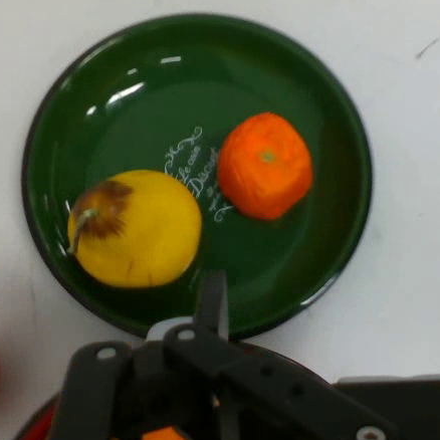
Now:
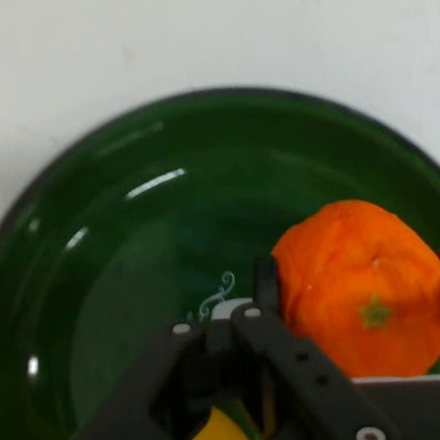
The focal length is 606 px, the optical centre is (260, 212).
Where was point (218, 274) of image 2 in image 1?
[192, 127]
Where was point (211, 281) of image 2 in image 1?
[187, 130]
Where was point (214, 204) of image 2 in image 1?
[193, 85]
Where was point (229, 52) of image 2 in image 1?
[216, 2]
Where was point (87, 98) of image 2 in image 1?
[125, 17]
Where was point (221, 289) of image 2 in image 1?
[193, 136]
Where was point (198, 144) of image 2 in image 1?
[188, 45]
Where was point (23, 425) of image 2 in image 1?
[56, 189]
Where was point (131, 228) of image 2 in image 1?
[139, 92]
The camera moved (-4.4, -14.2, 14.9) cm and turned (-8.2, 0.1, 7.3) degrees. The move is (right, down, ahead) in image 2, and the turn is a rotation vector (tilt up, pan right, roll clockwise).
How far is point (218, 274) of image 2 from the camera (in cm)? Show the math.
Match in image 1: (192, 127)
Lens distortion: small
Without the rotation = (192, 127) rotated by (8.2, -0.1, -7.3) degrees = (173, 46)
Disparity in y = 46 - 274 = -228 px
Pixels from centre = 46 - 212 = -166 px
Depth = (focal length × move down - pixels from centre × move ahead) / disparity = (606 × (-14.2) - (-166) × 14.9) / (-228) = (-8605.2 - (-2473.4)) / (-228) = -6131.8 / (-228) = 26.9 cm
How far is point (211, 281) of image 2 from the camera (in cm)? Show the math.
Match in image 1: (187, 130)
Lens distortion: small
Without the rotation = (187, 130) rotated by (8.2, -0.1, -7.3) degrees = (168, 50)
Disparity in y = 50 - 281 = -231 px
Pixels from centre = 50 - 212 = -162 px
Depth = (focal length × move down - pixels from centre × move ahead) / disparity = (606 × (-14.2) - (-162) × 14.9) / (-231) = (-8605.2 - (-2413.8)) / (-231) = -6191.4 / (-231) = 26.8 cm
